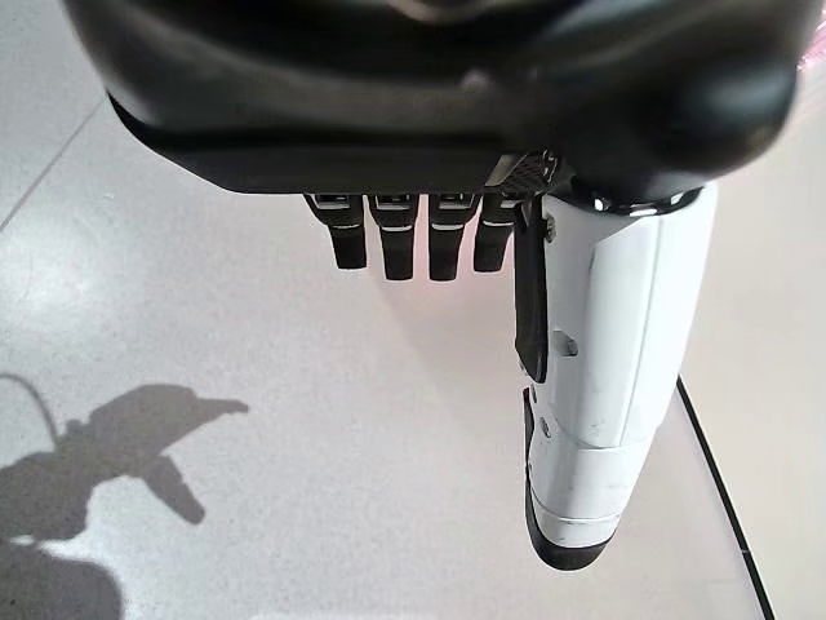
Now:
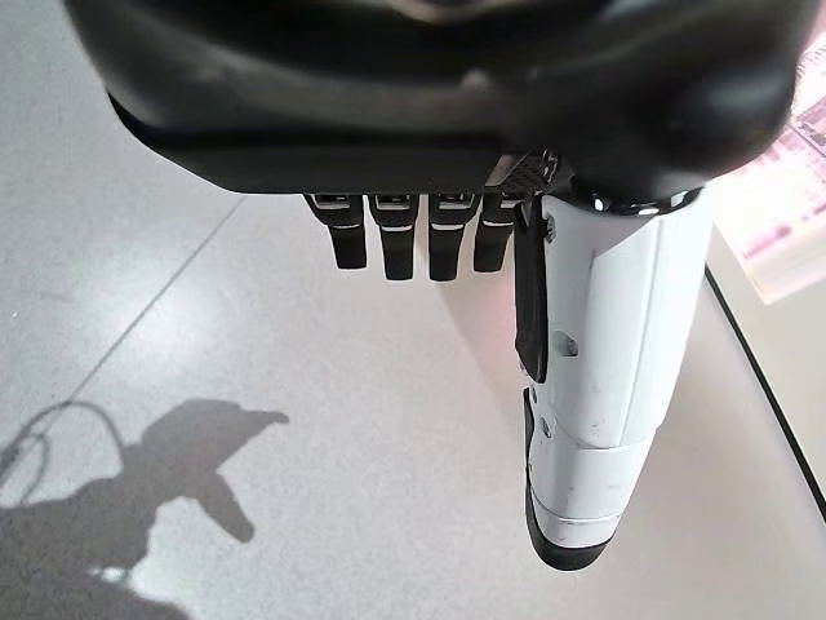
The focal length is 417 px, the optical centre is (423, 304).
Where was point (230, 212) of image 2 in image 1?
[76, 131]
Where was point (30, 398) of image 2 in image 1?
out of view
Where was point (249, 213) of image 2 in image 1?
[102, 132]
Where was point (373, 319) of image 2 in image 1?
[262, 243]
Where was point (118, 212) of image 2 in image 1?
out of view
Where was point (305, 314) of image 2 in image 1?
[183, 241]
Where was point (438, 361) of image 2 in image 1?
[335, 280]
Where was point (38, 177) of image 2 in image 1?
out of view
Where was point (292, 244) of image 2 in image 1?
[159, 166]
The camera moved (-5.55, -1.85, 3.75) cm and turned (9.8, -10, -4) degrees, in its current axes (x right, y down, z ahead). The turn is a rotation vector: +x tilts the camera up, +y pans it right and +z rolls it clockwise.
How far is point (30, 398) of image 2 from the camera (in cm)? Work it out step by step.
In image 1: out of view, so can't triangulate
Depth ≈ 42.1 cm
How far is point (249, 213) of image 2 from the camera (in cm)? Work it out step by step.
In image 1: (102, 132)
Lens distortion: small
Corrected for the turn = (102, 132) rotated by (-9.8, 10, 4) degrees = (226, 207)
Parallax in x = 226 - 249 = -23 px
Pixels from centre = 226 - 423 = -197 px
Depth = (focal length * move right - pixels from centre * move ahead) / parallax = (417 * (-5.55) - (-197) * 3.75) / (-23) = (-2314.35 - (-738.75)) / (-23) = -1575.6 / (-23) = 68.5 cm
